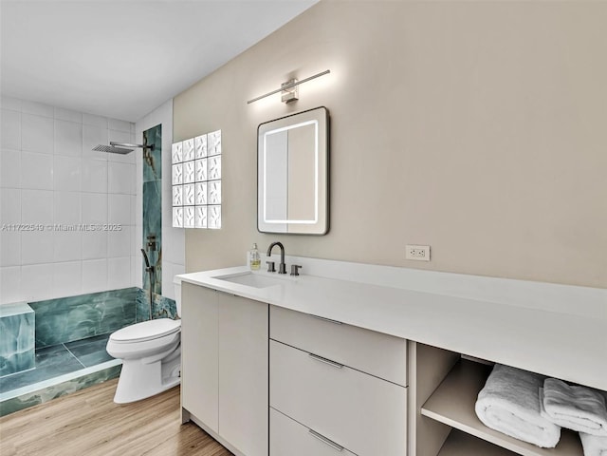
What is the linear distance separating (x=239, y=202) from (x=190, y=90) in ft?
4.16

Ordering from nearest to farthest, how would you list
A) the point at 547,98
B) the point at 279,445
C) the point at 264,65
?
1. the point at 547,98
2. the point at 279,445
3. the point at 264,65

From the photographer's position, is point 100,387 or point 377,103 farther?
point 100,387

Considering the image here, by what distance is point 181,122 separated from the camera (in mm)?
2969

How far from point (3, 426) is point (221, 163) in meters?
2.19

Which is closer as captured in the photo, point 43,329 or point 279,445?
point 279,445

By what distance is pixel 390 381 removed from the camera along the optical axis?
1.02 m

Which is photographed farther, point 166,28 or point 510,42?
point 166,28

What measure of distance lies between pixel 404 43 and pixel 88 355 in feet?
11.5

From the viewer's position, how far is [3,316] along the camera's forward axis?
261cm

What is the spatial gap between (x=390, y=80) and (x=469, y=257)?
3.02ft

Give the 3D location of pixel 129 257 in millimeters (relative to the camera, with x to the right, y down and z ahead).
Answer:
(-2041, 350, 3730)

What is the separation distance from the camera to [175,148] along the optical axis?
2992 millimetres

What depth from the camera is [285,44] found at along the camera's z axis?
2.04 metres

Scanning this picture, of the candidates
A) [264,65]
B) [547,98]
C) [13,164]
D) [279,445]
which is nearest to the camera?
[547,98]

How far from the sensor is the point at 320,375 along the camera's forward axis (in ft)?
3.97

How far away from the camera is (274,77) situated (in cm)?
212

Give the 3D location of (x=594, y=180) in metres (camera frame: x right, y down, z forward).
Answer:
(0.99, -0.16, 1.08)

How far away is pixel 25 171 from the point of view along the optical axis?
3.03 m

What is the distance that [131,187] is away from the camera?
3.73 metres

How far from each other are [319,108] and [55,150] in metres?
2.93

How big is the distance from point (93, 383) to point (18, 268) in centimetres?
144

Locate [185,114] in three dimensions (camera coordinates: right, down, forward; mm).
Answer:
(-1085, -1041, 2922)
